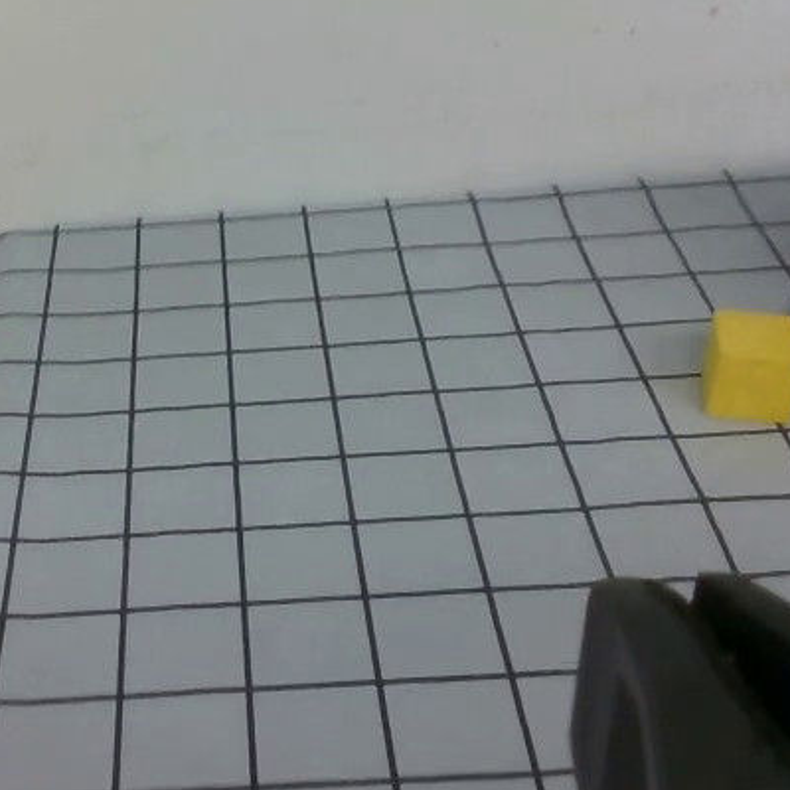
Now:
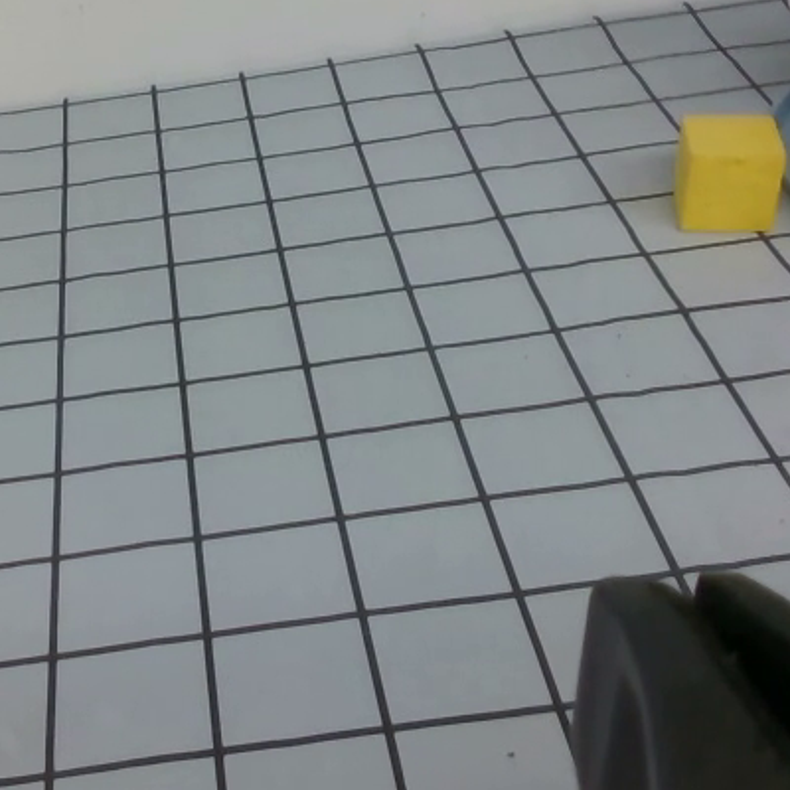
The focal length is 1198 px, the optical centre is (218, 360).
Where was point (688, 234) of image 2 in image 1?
[713, 419]
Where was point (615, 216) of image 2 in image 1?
[646, 393]
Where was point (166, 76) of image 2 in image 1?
[233, 204]
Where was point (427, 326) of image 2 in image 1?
[465, 492]
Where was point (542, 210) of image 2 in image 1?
[578, 380]
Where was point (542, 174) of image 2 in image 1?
[580, 342]
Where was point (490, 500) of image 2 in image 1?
[514, 678]
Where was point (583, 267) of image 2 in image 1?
[613, 444]
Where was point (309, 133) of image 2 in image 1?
[364, 277]
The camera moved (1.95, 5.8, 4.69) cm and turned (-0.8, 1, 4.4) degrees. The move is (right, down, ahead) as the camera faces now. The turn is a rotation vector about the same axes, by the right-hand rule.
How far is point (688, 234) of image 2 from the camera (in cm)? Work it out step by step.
Match in image 1: (713, 419)
Lens distortion: small
Corrected for the turn = (713, 419) rotated by (0.8, -1, -4.4) degrees = (691, 365)
Parallax in y = 365 - 234 = 131 px
Pixels from centre = 365 - 360 = 5 px
Depth = (focal length × move down - pixels from centre × move ahead) / parallax = (1198 × 5.8 - 5 × 4.69) / 131 = (6948.4 - 23.45) / 131 = 6924.95 / 131 = 52.9 cm
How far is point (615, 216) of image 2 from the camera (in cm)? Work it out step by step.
Match in image 1: (646, 393)
Lens distortion: small
Corrected for the turn = (646, 393) rotated by (0.8, -1, -4.4) degrees = (623, 344)
Parallax in y = 344 - 216 = 128 px
Pixels from centre = 344 - 360 = -16 px
Depth = (focal length × move down - pixels from centre × move ahead) / parallax = (1198 × 5.8 - (-16) × 4.69) / 128 = (6948.4 - (-75.04)) / 128 = 7023.44 / 128 = 54.9 cm
